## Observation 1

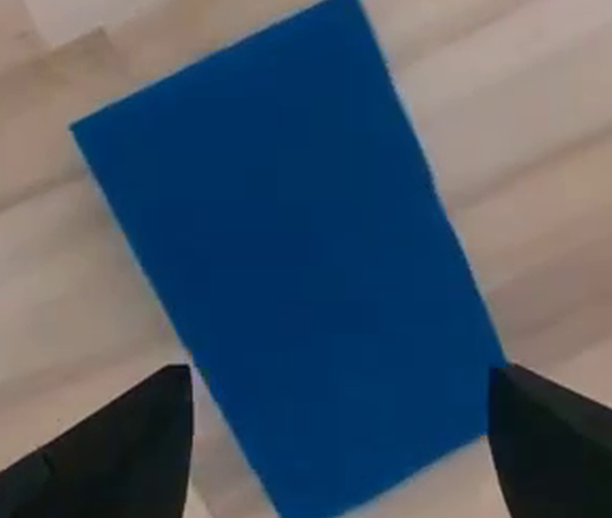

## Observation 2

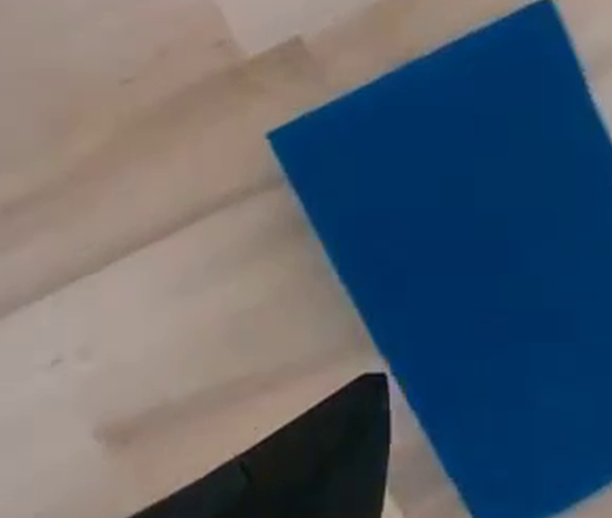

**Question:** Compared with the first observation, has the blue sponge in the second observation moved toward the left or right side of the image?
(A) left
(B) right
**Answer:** B

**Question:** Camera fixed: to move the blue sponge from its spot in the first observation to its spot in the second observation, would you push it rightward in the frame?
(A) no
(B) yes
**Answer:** B

